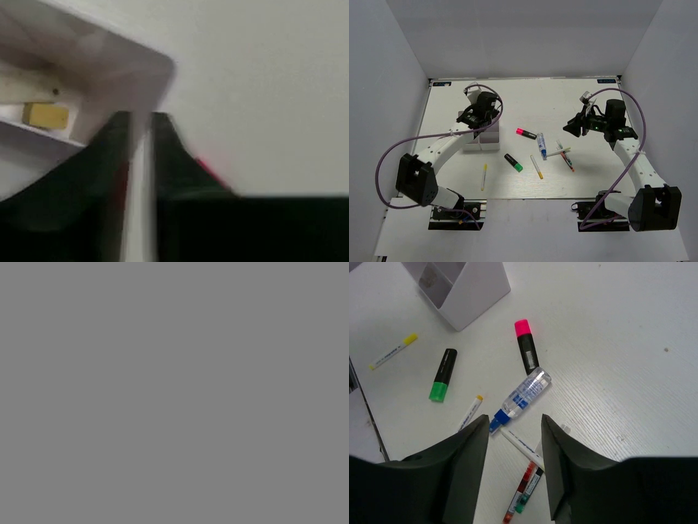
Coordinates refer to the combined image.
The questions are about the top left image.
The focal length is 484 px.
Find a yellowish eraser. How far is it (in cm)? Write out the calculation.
Position in the image: (47, 117)
Edge pixels: (22, 116), (68, 116)
Apparent size = 68 − 22 = 46 px
Physical size ≈ 2.8 cm
Depth = focal length × physical size / apparent size = 484 × 2.8 / 46 = 29.5 cm
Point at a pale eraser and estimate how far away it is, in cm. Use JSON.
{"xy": [12, 87], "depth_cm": 30.5}
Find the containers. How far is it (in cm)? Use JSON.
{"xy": [142, 69], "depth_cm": 22.8}
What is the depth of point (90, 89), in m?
0.316
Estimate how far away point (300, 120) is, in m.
0.393
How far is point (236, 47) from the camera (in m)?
0.377
